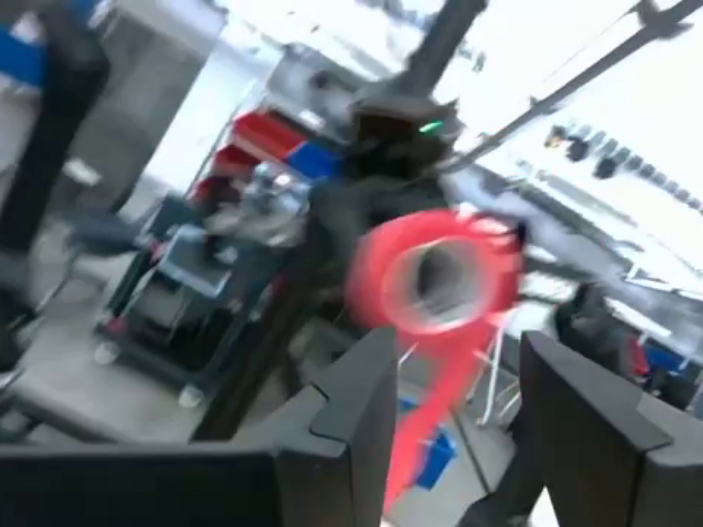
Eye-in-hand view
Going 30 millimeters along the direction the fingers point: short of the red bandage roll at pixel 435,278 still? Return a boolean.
true
